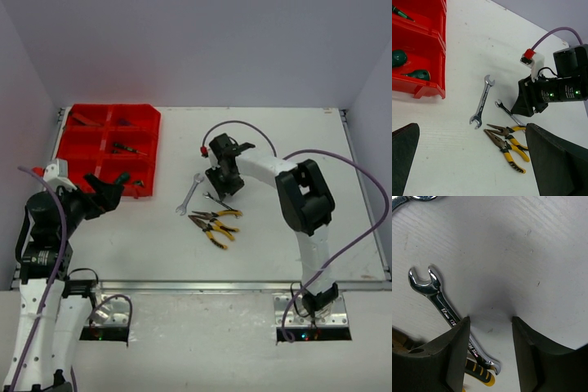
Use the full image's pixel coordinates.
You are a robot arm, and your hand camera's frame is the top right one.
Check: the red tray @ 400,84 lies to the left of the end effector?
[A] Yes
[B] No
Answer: [A]
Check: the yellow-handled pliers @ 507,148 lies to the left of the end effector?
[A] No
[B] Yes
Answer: [A]
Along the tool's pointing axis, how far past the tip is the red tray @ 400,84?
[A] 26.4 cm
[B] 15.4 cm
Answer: [B]
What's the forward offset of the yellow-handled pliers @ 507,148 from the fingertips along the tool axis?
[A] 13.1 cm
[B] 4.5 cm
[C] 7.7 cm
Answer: [A]
